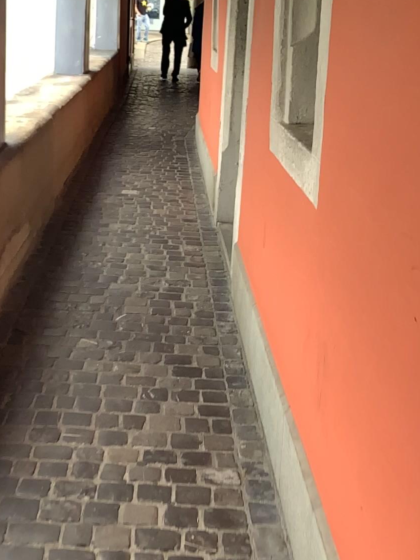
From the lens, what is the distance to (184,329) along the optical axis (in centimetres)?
342

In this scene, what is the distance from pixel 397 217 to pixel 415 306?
162 millimetres

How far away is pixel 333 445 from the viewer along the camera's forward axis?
1.75 meters

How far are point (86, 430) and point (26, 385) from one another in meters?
0.37

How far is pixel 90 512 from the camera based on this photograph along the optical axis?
222cm

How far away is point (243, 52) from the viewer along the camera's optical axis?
4275 millimetres

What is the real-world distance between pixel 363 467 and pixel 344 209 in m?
0.51

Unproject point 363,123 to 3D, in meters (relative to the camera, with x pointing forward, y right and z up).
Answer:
(1.53, 0.29, 0.30)

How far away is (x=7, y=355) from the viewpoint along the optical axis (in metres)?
3.07

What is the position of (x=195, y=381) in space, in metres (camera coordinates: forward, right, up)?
(2.98, -0.06, -0.37)

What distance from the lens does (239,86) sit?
4421 mm

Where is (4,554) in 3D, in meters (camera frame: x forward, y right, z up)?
(2.05, -0.52, -0.68)

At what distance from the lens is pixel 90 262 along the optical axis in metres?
4.15

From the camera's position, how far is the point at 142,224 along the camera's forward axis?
4861 mm

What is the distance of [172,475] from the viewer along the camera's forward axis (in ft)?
7.92
